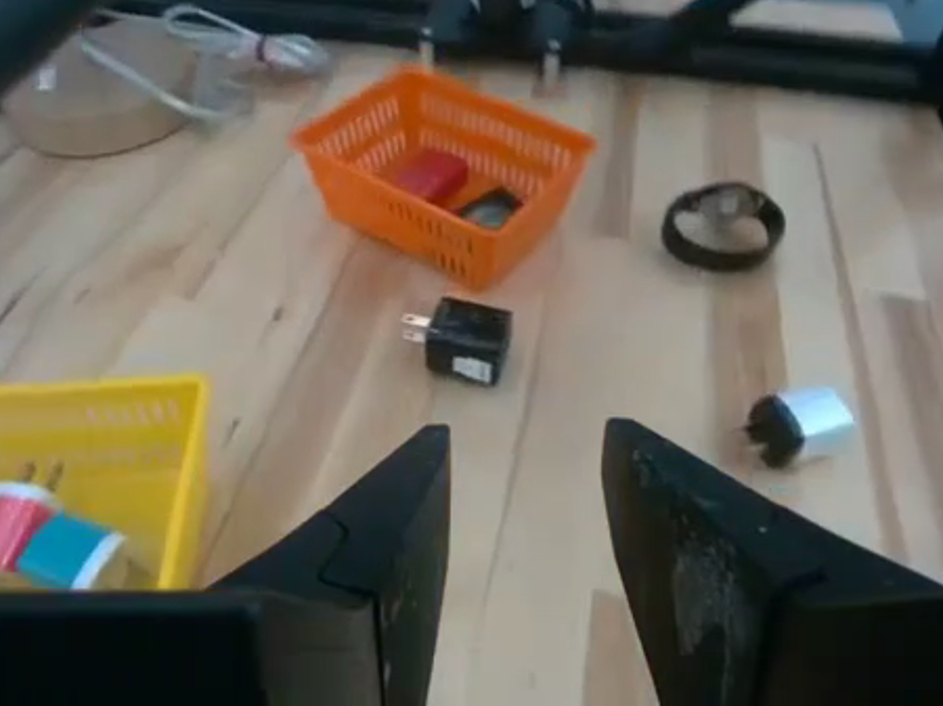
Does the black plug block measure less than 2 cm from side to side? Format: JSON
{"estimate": false}
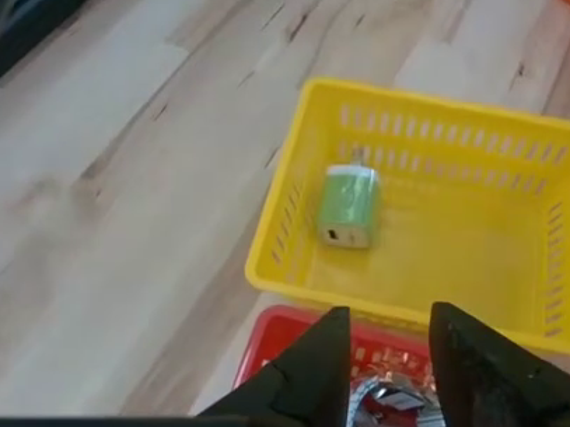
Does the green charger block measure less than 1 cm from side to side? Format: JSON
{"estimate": false}
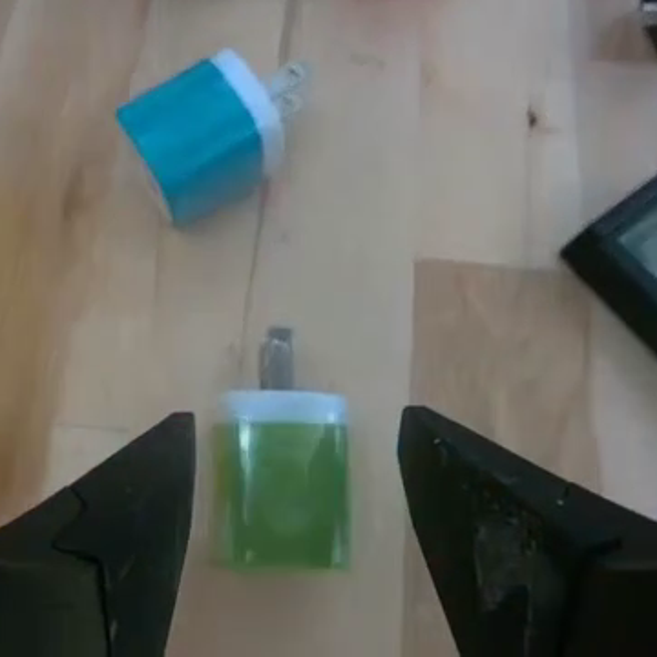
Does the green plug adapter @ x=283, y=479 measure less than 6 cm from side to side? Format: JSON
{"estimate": true}
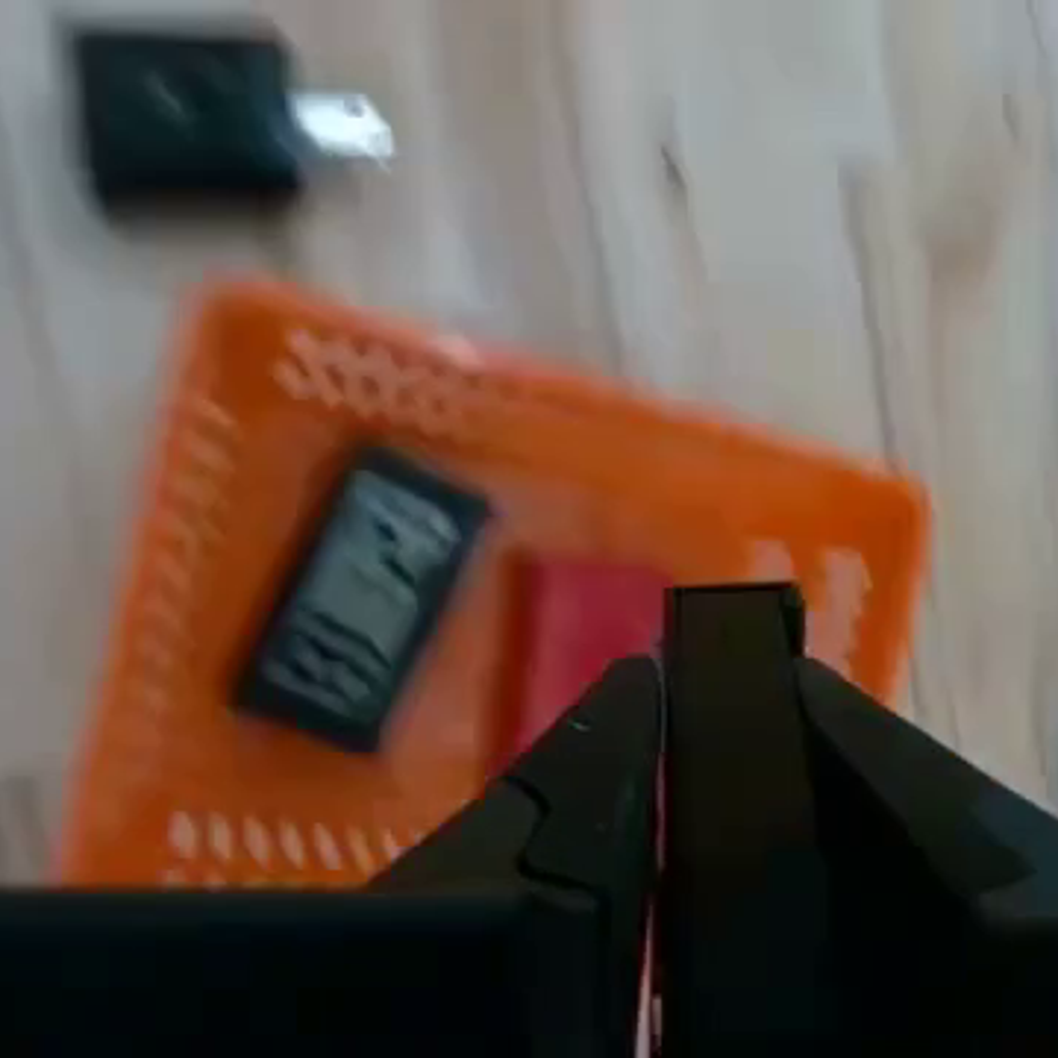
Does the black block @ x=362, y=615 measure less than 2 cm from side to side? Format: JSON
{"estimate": false}
